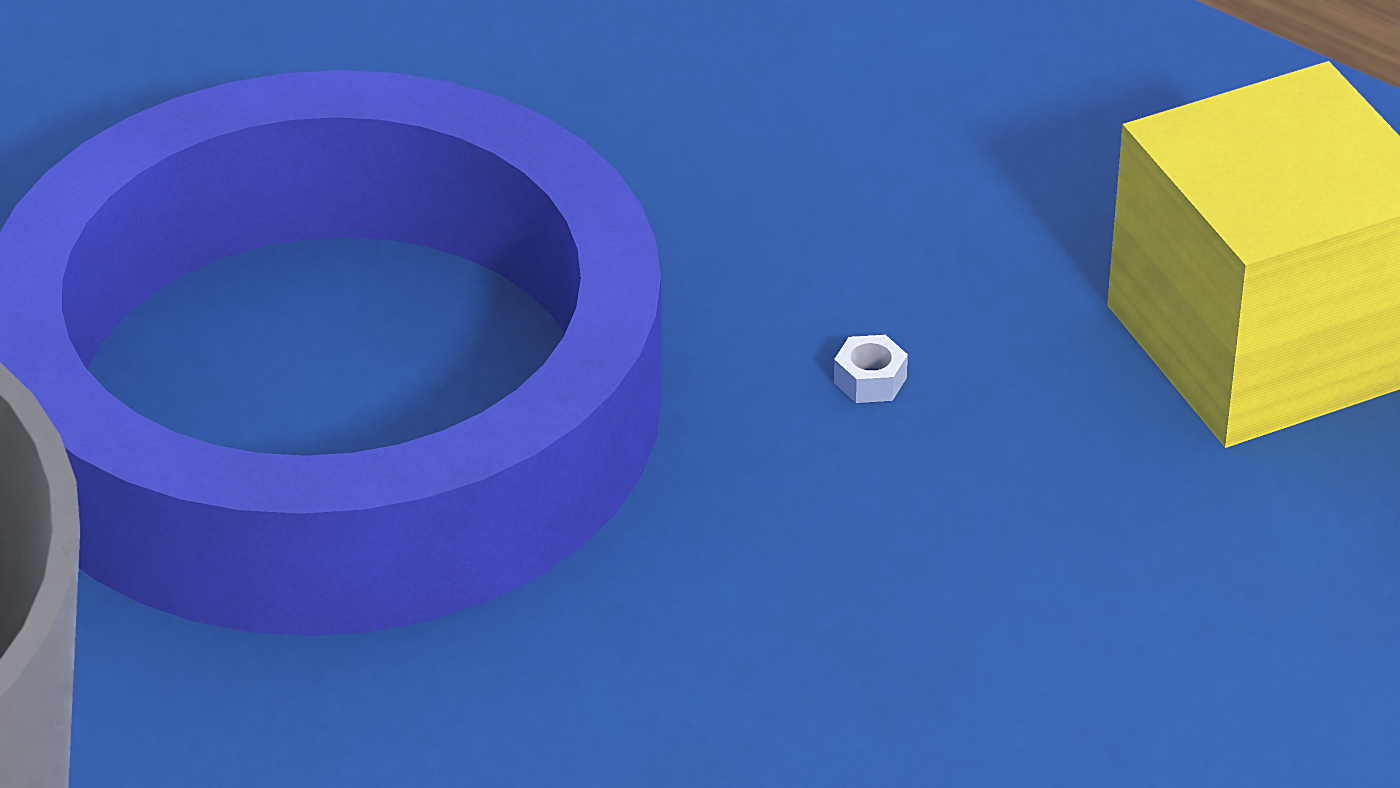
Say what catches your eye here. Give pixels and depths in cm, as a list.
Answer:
- block (1263, 251): 62.5 cm

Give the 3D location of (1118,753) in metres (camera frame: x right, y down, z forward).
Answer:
(0.058, 0.050, 0.600)

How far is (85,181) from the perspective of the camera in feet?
2.147

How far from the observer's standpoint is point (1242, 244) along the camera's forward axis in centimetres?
62.6

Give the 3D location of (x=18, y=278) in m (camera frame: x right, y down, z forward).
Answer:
(-0.100, -0.017, 0.638)

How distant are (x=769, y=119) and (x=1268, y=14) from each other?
537mm

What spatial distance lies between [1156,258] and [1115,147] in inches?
2.11

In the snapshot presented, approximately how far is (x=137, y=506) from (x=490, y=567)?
0.166ft

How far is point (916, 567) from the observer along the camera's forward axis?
62.8 centimetres

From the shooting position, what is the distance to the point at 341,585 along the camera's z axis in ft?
2.004

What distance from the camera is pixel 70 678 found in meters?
0.488

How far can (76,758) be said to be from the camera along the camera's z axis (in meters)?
0.599

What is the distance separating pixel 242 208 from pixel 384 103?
0.092ft

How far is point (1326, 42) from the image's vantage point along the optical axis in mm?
1209

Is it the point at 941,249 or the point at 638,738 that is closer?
the point at 638,738

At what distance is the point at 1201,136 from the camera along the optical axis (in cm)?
64.4

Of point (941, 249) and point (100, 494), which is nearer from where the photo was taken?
point (100, 494)
